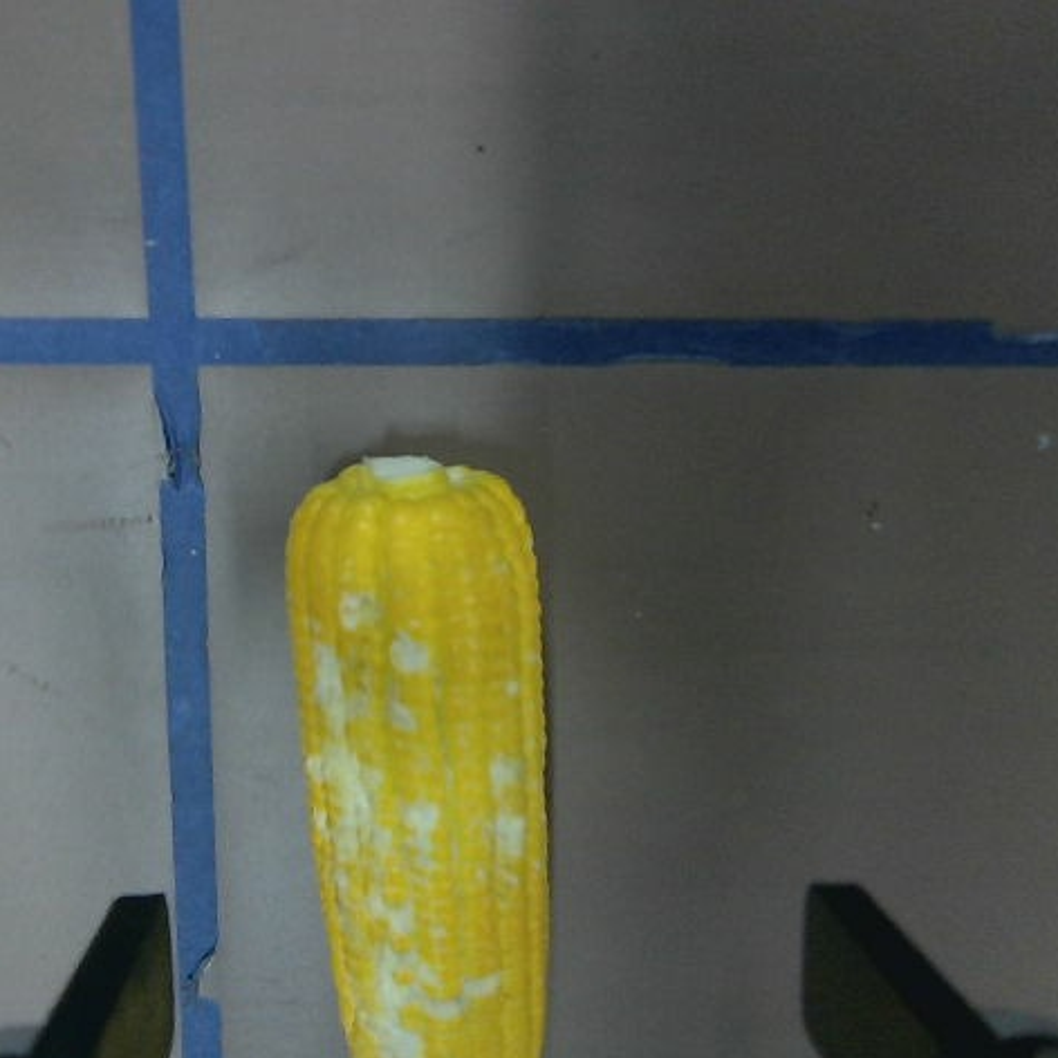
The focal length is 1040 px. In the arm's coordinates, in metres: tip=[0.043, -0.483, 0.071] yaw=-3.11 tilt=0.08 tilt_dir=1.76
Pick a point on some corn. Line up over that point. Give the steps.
Corn: pixel (415, 615)
Spot straight below the gripper: (463, 815)
Offset right in the image: about -0.009 m
Offset up in the image: about 0.039 m
Image right, in the arm's axes = (cos(yaw), sin(yaw)) = (cos(-3.11), sin(-3.11)) = (-1.000, -0.032)
Image up, in the arm's axes = (-sin(yaw), cos(yaw)) = (0.032, -1.000)
Move = offset right * image right + offset up * image up = -0.009 * (-1.000, -0.032) + 0.039 * (0.032, -1.000) = (0.010, -0.039) m
Target = tip + move = (0.043, -0.483) + (0.010, -0.039) = (0.053, -0.522) m
Length of the move = sqrt(0.010^2 + (-0.039)^2) = 0.040 m
Lined up to begin with (within 0.02 m)? 0.040 >= 0.02, so no
